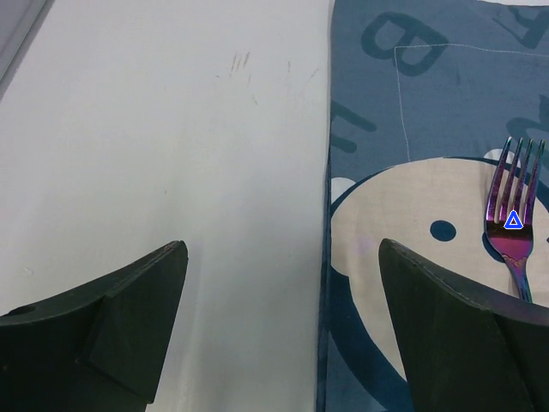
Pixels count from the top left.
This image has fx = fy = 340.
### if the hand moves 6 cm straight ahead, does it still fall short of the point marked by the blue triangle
No.

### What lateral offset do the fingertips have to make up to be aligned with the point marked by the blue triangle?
Right: 13.4 cm.

